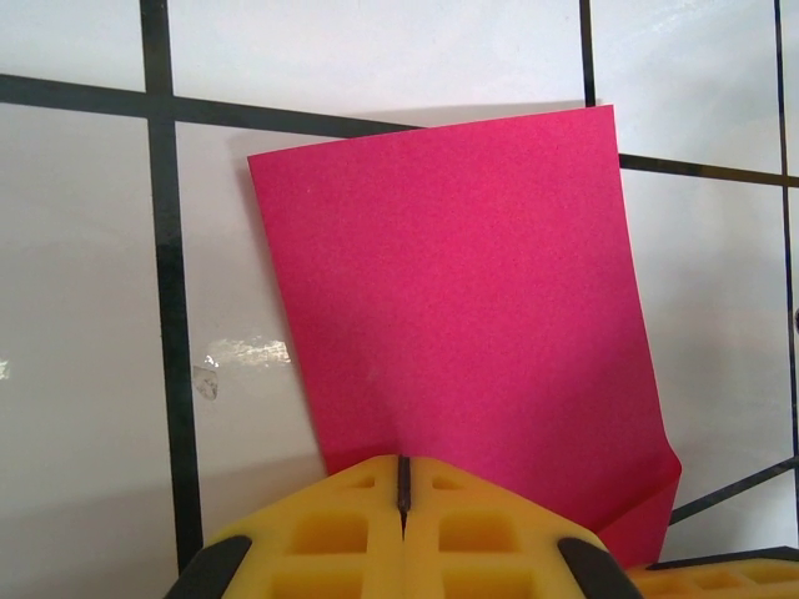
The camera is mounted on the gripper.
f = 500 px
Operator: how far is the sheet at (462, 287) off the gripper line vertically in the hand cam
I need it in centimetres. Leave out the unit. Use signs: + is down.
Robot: -2.9
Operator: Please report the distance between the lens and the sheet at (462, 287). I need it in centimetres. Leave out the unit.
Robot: 10.4
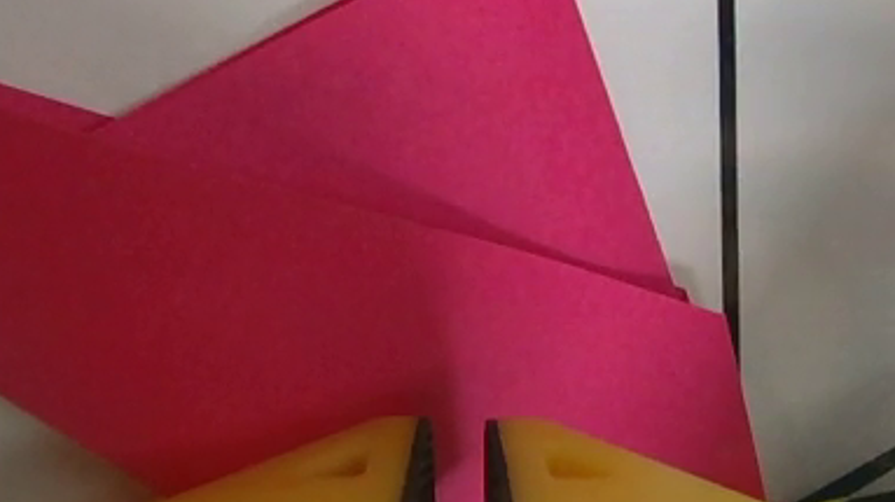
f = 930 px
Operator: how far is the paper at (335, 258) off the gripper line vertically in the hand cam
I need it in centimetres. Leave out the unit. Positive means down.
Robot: -2.2
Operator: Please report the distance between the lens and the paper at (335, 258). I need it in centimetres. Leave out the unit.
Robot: 8.8
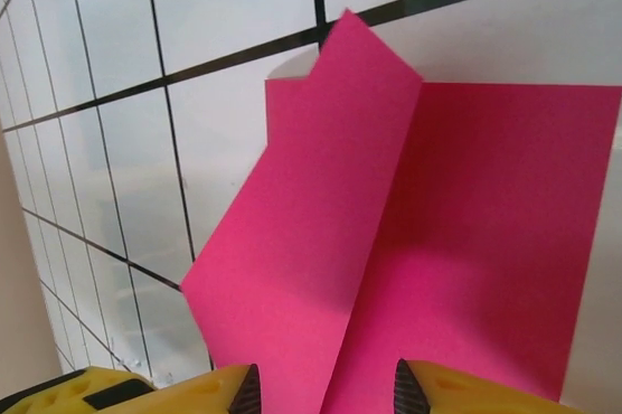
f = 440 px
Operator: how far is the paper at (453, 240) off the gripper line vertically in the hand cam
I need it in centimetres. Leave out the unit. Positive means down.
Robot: -2.4
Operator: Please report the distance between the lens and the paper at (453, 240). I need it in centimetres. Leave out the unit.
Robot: 9.9
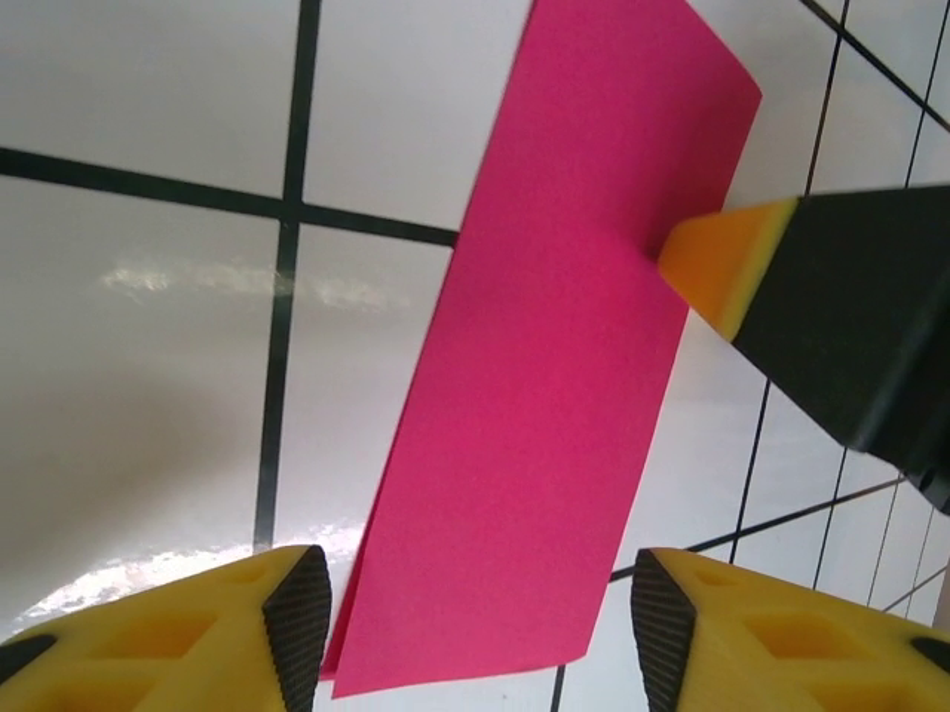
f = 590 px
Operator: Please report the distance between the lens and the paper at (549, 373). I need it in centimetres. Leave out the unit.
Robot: 15.8
